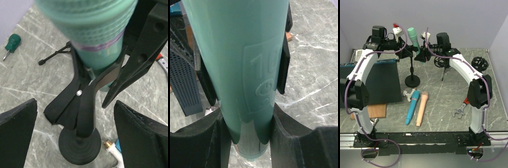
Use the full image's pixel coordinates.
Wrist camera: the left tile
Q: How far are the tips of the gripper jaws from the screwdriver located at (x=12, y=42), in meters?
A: Roughly 0.41 m.
